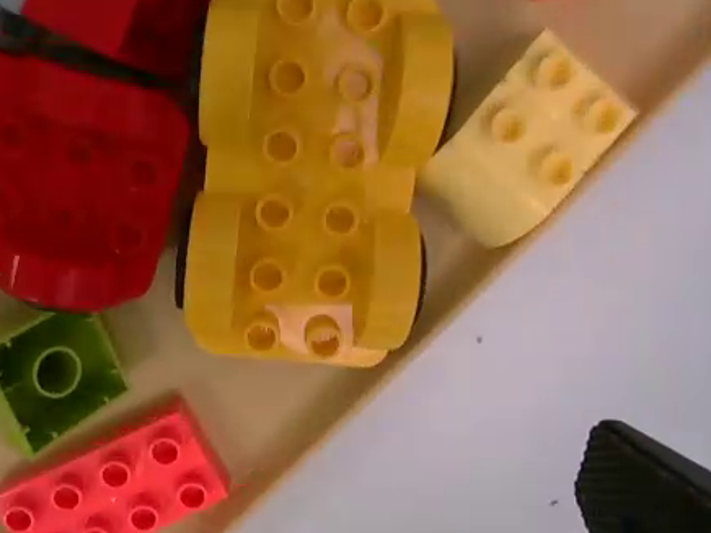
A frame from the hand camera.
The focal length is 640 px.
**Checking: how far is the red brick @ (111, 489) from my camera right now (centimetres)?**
around 18.3 cm

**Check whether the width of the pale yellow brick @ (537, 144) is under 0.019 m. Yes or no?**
no

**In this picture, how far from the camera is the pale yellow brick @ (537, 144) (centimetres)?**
around 15.3 cm

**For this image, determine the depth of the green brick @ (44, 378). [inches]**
around 6.7 in

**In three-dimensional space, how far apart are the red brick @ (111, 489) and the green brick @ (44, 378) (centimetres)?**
around 4.0 cm

